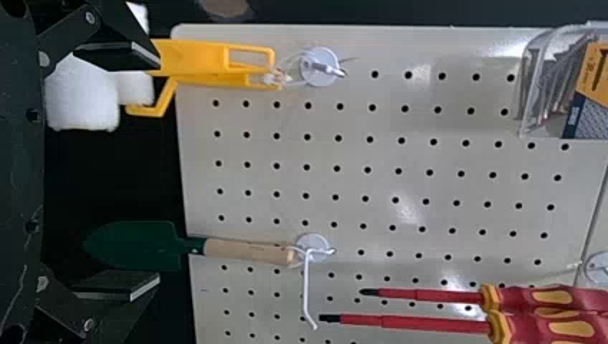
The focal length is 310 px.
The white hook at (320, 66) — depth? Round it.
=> roughly 27 cm
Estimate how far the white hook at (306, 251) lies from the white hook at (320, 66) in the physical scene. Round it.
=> roughly 18 cm
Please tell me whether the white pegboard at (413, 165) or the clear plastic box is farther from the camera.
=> the white pegboard
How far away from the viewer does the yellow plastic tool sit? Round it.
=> roughly 20 cm
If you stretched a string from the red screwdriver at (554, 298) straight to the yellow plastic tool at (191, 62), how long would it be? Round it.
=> roughly 32 cm
